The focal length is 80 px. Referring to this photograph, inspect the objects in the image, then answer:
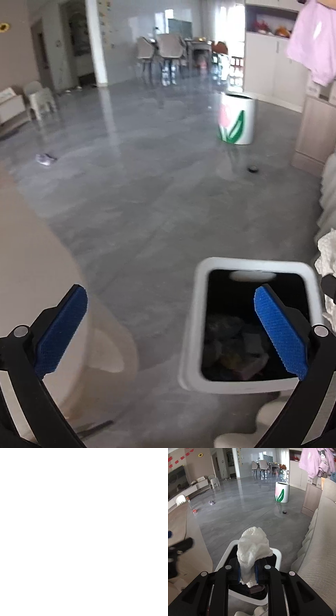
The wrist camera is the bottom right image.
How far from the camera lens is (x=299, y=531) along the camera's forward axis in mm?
687

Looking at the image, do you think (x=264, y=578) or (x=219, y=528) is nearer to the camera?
(x=264, y=578)

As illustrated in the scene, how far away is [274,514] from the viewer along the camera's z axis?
0.905m

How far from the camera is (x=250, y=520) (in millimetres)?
856

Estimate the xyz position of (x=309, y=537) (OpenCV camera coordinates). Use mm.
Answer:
(366, 31, 411)

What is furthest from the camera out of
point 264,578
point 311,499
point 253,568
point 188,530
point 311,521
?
point 311,499

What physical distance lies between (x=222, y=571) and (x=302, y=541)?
0.721 meters

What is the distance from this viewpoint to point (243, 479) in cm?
291.5

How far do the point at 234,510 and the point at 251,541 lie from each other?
1.026m

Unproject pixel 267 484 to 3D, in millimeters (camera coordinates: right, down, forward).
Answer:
(451, -1350, 1962)

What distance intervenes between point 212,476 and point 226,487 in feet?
3.163

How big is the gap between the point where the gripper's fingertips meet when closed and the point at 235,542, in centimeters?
19.6

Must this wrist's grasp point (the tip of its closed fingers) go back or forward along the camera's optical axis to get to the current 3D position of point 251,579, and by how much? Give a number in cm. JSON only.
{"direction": "back", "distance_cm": 4.1}

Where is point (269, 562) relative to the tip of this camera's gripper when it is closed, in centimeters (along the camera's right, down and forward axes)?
(6.9, 6.8, 13.3)

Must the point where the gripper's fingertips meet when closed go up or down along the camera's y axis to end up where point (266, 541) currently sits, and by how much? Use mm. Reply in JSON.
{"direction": "up", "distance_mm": 27}

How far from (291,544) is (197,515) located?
141.7 centimetres

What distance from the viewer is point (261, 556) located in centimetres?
8.9

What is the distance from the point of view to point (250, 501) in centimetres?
119.7

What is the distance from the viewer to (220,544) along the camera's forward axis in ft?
2.164

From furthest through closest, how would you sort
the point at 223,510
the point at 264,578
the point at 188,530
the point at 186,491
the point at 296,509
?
the point at 186,491
the point at 223,510
the point at 296,509
the point at 188,530
the point at 264,578

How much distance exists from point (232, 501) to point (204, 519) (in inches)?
22.53

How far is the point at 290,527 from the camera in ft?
2.402

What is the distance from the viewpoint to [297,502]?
3.734 feet

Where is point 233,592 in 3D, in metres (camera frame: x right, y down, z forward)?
(-0.055, 0.186, 0.187)

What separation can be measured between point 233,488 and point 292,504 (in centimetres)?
157.6

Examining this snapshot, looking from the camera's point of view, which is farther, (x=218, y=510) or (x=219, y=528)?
(x=218, y=510)

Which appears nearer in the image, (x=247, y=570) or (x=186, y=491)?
(x=247, y=570)
